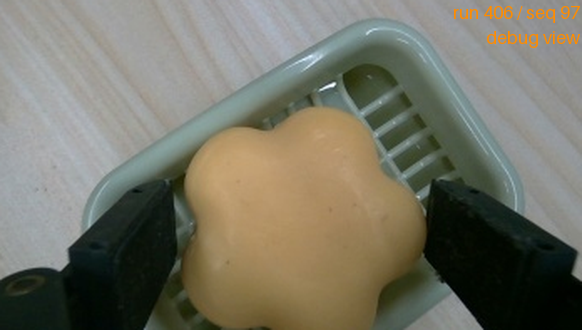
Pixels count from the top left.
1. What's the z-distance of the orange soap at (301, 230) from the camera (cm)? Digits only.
7
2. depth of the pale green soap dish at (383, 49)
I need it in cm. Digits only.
12
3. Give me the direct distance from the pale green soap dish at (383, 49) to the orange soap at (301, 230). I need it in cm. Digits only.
8
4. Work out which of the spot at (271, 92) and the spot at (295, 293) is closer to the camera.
spot at (295, 293)
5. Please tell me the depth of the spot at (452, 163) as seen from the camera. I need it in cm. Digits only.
13
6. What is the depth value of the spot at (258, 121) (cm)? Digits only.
12
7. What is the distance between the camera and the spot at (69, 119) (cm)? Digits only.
13
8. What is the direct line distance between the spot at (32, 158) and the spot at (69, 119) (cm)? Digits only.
2
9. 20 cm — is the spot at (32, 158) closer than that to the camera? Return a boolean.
True
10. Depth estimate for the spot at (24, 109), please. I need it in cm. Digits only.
13
